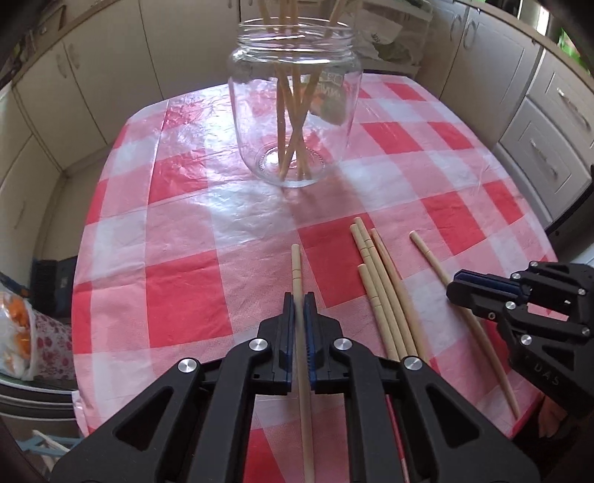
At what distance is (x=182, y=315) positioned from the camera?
0.399 feet

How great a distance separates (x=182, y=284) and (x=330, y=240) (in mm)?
102

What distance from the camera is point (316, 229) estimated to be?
15.6 centimetres

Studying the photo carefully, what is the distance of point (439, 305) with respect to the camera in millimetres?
129

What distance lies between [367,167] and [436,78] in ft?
3.057

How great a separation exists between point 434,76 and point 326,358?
1.095 m

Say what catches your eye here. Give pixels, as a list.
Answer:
- glass jar [295,111]

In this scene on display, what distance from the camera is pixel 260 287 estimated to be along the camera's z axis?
134 mm

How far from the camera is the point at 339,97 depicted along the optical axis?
0.375 ft

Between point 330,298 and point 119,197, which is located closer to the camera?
point 330,298

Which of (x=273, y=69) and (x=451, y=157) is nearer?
(x=273, y=69)

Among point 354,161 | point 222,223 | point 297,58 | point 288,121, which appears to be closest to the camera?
point 297,58

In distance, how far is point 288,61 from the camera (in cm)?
8.6

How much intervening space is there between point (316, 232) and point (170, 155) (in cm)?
16.2

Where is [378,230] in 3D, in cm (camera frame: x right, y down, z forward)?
(6.0, -0.8, 15.7)

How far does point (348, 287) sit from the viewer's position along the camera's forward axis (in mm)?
136

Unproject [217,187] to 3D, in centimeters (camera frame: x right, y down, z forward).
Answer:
(-6.2, -4.3, 17.1)

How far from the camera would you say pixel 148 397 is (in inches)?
1.85
